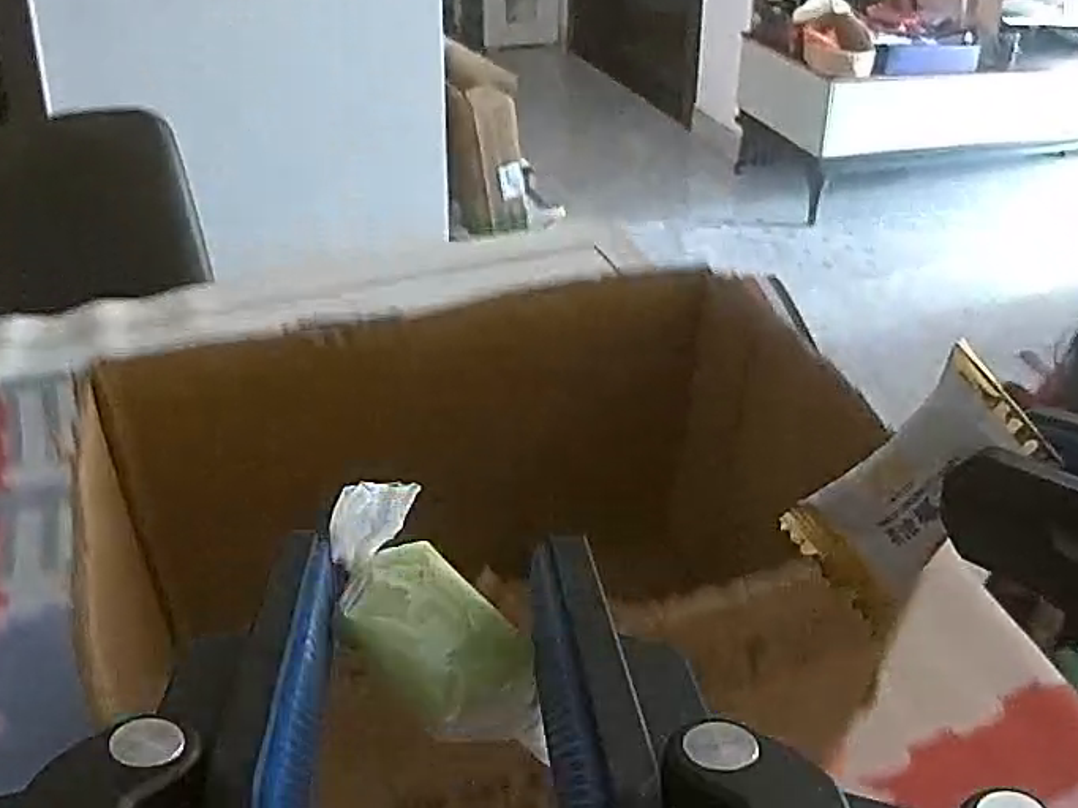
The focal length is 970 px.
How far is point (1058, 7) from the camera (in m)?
2.594
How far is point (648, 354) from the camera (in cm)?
36.2
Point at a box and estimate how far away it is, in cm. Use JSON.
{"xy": [658, 416], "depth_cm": 38.1}
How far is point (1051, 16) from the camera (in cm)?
253.6
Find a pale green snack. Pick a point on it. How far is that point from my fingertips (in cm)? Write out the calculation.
Where the fingertips would meet: at (428, 571), depth ≈ 13.1 cm
Pale green snack: at (421, 623), depth ≈ 11.8 cm
Forward = object depth − fingertip depth = 11.8 − 13.1 = -1.3 cm
Right of the fingertips ≈ -0.1 cm
Down from the fingertips ≈ 0.4 cm
Straight-line distance = √(forward² + right² + down²) = √((-1.3)² + (-0.1)² + 0.4²) = 1.4 cm
